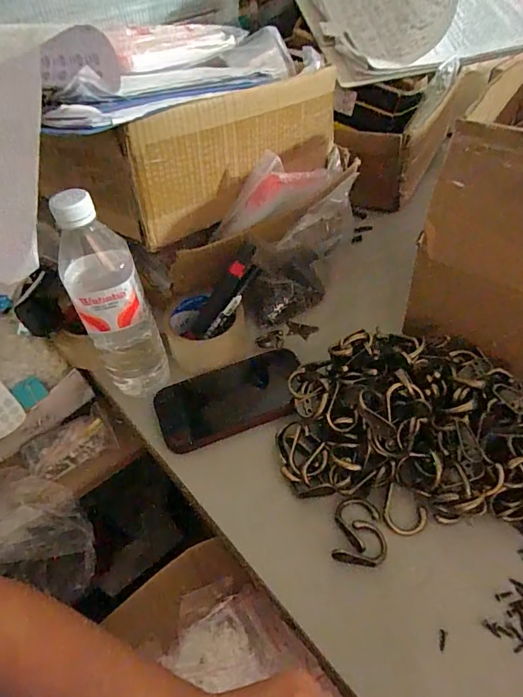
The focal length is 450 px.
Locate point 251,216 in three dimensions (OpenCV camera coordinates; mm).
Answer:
(-11, -142, 488)

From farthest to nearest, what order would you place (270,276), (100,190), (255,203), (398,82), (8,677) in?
1. (398,82)
2. (270,276)
3. (255,203)
4. (100,190)
5. (8,677)

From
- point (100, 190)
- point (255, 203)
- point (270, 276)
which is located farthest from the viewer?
point (270, 276)

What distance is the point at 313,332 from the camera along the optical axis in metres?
0.546

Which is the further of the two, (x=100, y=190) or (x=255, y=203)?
(x=255, y=203)

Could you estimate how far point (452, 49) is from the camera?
0.597 meters

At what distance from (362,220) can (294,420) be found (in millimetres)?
386

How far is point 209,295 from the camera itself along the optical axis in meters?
0.528

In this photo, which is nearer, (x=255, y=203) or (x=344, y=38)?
(x=255, y=203)

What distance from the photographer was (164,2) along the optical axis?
23.74 inches

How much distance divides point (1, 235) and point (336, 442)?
332 millimetres

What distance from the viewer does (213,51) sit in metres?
0.542

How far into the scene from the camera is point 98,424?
21.51 inches

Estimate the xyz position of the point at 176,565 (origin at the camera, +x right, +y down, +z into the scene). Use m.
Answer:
(-0.078, 0.200, 0.418)

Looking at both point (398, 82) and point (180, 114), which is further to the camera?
point (398, 82)

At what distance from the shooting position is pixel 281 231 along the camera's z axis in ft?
1.667

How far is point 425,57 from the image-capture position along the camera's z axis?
0.588m

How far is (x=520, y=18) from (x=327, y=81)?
0.355m

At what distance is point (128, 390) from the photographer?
0.488 metres

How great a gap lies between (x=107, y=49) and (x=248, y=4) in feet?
1.353

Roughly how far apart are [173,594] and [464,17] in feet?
2.612

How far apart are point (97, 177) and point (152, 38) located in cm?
21.9

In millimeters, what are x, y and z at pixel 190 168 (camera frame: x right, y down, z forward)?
(-68, -170, 430)
